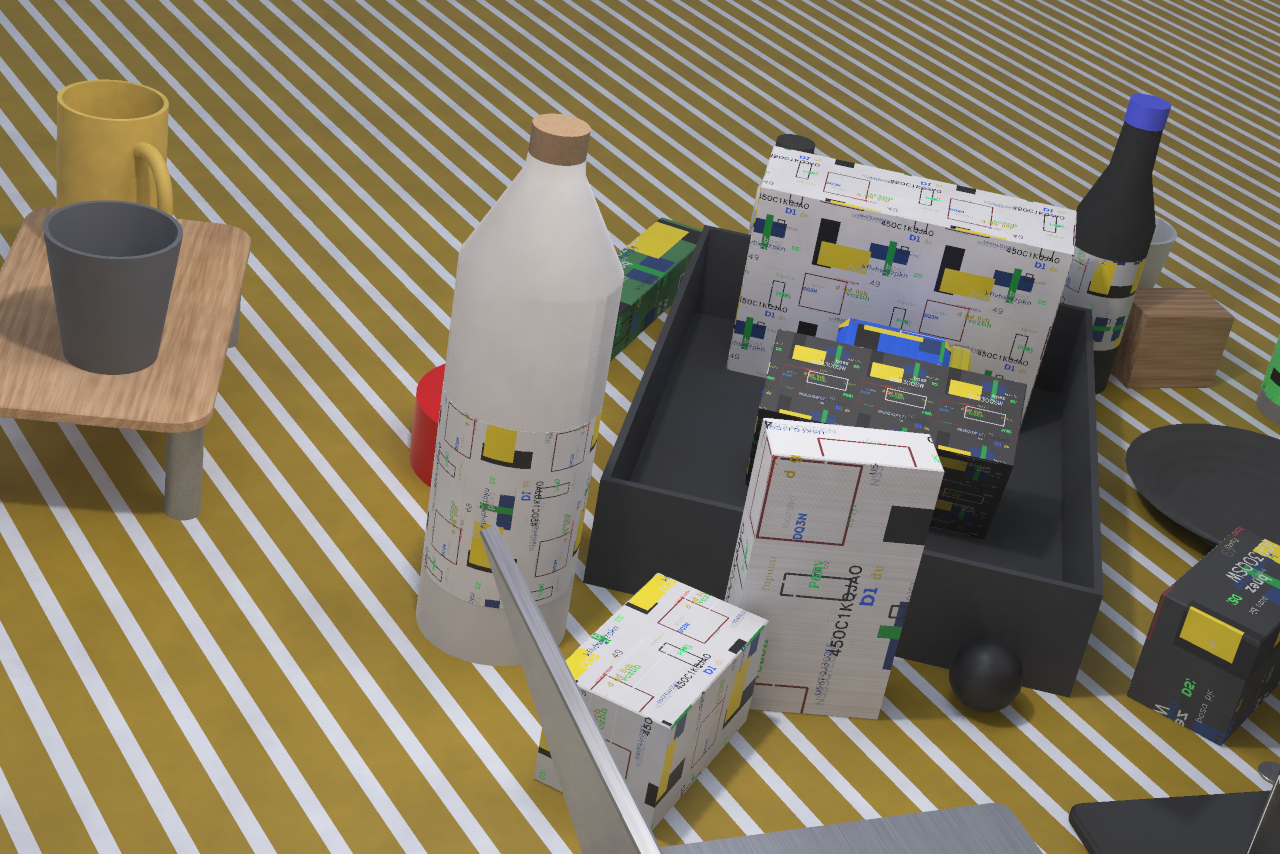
The cup at (108, 289): more than 2 metres from the lens or not? Return a boolean.
false
Could you check if the block at (1172, 339) is closer to the camera than 3.4 metres? Return a boolean.
true
The mug at (112, 144) — depth? Tell me briefly.
Estimated at 1.24 metres.
The spot at (557, 498) to the mug at (112, 144), how far? Tell me briefly.
~0.40 metres
From the camera, how far is the bottle at (520, 399)? Tell me briefly.
Maybe 1.03 metres.
In the actual world, the block at (1172, 339) is how far from the bottle at (520, 399)? Tell me briefly.
It's about 0.70 metres.
At what distance from the camera does the spot at (491, 327) appear? Tell me briefly.
Roughly 1.02 metres.
Depth to the spot at (860, 742), please. Tell me briefly.
Maybe 1.11 metres.
